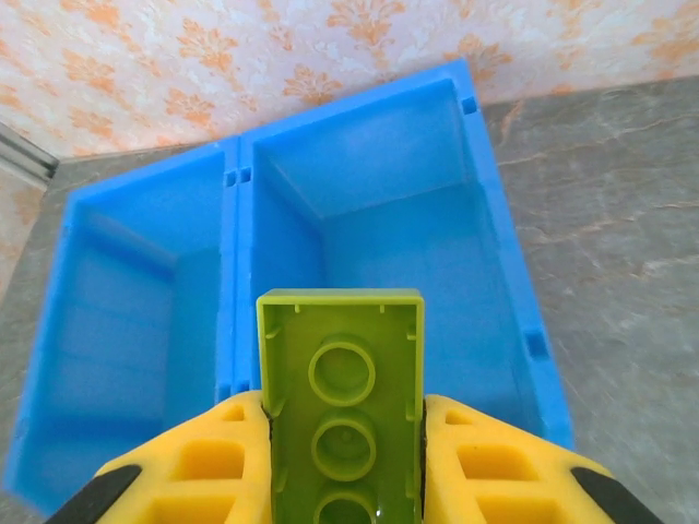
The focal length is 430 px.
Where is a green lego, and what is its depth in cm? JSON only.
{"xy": [341, 349], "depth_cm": 8.3}
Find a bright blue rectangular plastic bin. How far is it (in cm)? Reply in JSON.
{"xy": [122, 368], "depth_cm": 32.3}
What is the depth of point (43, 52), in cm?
40.1
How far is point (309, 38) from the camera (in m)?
0.343
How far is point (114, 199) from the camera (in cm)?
31.9
